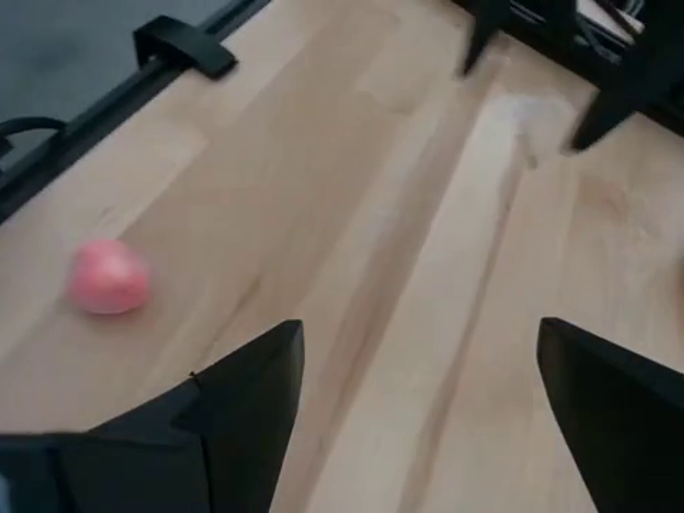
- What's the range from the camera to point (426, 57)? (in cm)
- 37.5 cm
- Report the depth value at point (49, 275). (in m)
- 0.217 m
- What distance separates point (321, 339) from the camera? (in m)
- 0.234 m
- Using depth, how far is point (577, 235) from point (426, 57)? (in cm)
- 18.7 cm
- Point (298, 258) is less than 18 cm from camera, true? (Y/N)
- N
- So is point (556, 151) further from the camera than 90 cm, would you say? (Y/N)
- N
